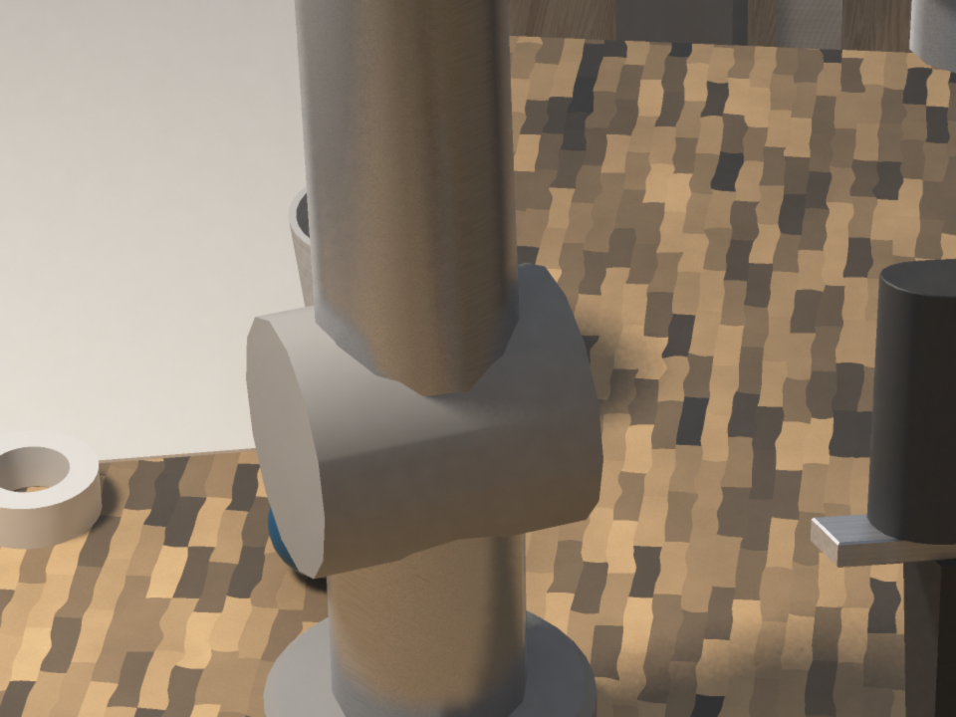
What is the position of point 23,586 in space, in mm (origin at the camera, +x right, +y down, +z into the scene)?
(-174, 87, 1560)

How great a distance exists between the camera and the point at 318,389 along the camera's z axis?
133.3cm

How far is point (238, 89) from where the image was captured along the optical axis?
188.5 cm

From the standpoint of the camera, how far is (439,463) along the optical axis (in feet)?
4.405

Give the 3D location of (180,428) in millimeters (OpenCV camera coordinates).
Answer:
(-120, 28, 1647)

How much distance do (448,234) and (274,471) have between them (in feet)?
0.418

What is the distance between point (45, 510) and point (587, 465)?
0.295 m

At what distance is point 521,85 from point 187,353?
0.269 metres

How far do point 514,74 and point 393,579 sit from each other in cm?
55.7

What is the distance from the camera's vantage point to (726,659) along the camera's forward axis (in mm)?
1513

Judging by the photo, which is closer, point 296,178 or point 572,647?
point 572,647

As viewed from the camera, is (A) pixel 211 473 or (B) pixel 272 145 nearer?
(A) pixel 211 473

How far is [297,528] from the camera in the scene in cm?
137.7

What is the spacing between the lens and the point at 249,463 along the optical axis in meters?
1.628

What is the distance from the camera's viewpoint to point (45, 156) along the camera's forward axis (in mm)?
1835

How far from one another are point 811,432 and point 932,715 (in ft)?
2.357

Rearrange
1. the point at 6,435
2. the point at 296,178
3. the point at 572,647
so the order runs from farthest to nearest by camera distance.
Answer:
1. the point at 296,178
2. the point at 6,435
3. the point at 572,647

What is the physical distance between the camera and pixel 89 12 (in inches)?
76.86

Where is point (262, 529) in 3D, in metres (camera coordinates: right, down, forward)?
(-0.084, 0.067, 1.589)

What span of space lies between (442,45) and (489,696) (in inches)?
10.06

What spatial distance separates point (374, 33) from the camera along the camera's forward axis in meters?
1.277

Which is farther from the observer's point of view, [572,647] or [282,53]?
[282,53]

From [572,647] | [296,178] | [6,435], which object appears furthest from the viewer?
[296,178]
